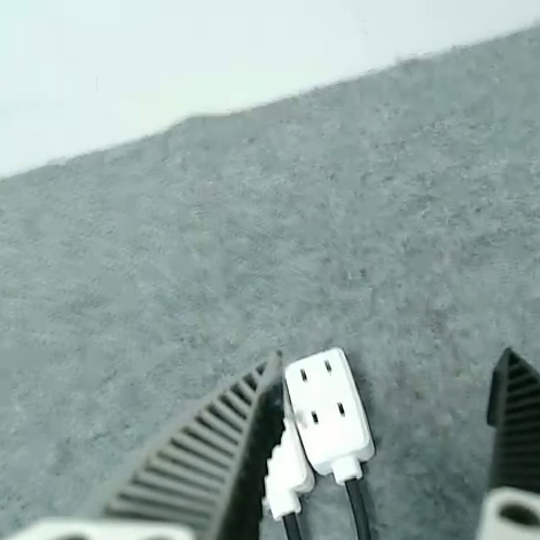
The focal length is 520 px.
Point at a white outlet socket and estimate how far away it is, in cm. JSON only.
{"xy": [330, 413], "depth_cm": 22.2}
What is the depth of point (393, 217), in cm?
32.1
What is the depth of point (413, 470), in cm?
21.8
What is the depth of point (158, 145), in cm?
43.5
